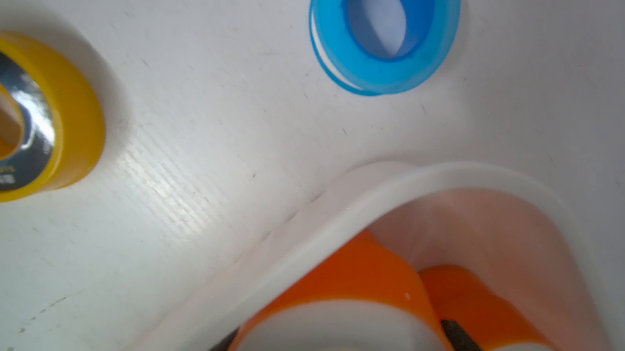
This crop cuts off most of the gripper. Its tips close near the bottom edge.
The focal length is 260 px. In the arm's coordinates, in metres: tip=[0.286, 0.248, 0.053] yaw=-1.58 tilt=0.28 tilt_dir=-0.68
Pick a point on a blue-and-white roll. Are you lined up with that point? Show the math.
Blue-and-white roll: at (442, 24)
Where the gripper would land: (321, 264)
Gap right in the image: about 0.042 m
Gap up in the image: about 0.102 m
Image right, in the arm's axes = (cos(yaw), sin(yaw)) = (cos(-1.58), sin(-1.58)) = (-0.009, -1.000)
Image up, in the arm's axes = (-sin(yaw), cos(yaw)) = (1.000, -0.009)
Move = gap right * image right + gap up * image up = 0.042 * (-0.009, -1.000) + 0.102 * (1.000, -0.009) = (0.102, -0.043) m
Target = tip + move = (0.286, 0.248) + (0.102, -0.043) = (0.388, 0.205) m
Length of the move = sqrt(0.102^2 + (-0.043)^2) = 0.111 m
Lined up (within 0.02 m)? 0.111 >= 0.02, so no
